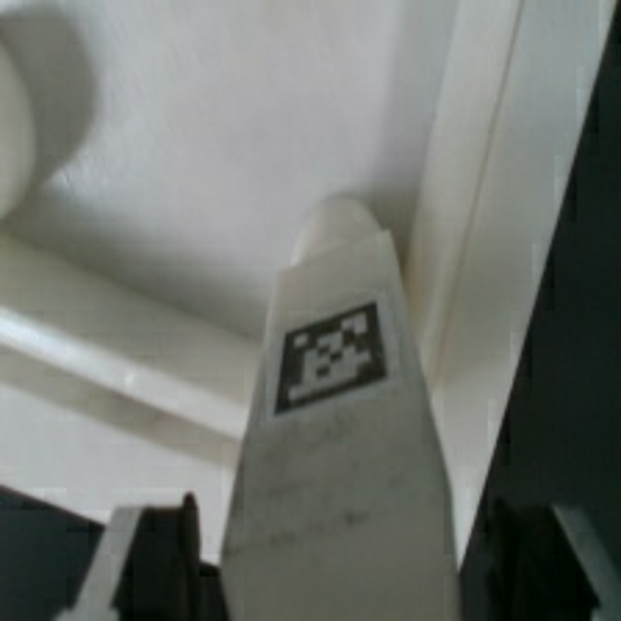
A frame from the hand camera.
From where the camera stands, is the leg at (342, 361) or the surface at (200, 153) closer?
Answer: the leg at (342, 361)
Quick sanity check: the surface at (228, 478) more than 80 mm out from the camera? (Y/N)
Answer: Y
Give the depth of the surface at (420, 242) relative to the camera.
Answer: 133 mm
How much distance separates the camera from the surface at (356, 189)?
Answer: 139 mm
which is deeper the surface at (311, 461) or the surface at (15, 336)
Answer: the surface at (15, 336)
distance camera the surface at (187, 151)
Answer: 137 mm
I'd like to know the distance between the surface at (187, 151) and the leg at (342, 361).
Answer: 80 mm
